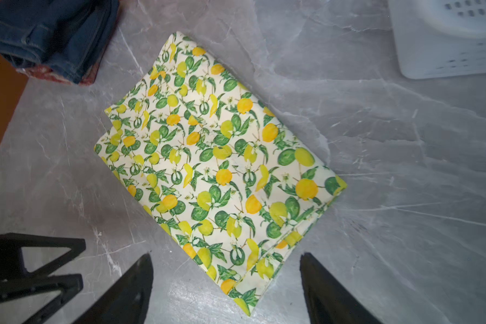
### Does the gripper undershoot the white perforated basket seen at column 443, row 32 with its fingertips when it advances 5 cm in its pointing direction?
A. Yes
B. No
A. Yes

### Should the gripper move right or left so that it ends up farther from the white perforated basket seen at column 443, row 32?
A. left
B. right
A. left

### Relative to the camera, is the cloth seen at column 229, row 182 closer or farther than the white perforated basket seen at column 443, row 32?
A. closer
B. farther
B. farther

### The white perforated basket seen at column 443, row 32 won't move. To reach it, does the cloth seen at column 229, row 182 go up or down in the image?
A. down
B. up
B. up

